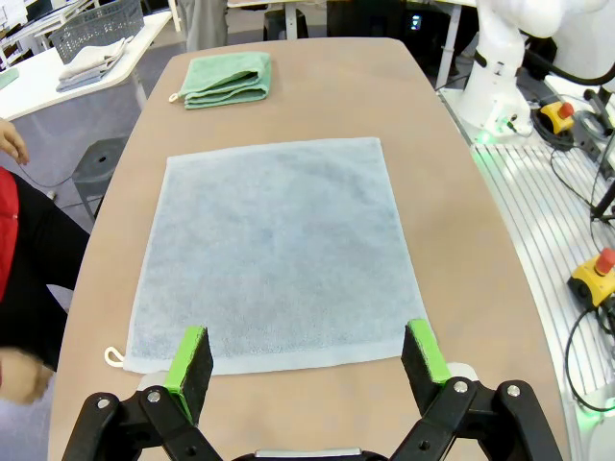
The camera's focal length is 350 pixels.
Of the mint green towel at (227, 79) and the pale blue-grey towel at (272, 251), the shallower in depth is the pale blue-grey towel.
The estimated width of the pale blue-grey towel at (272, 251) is 338 mm.
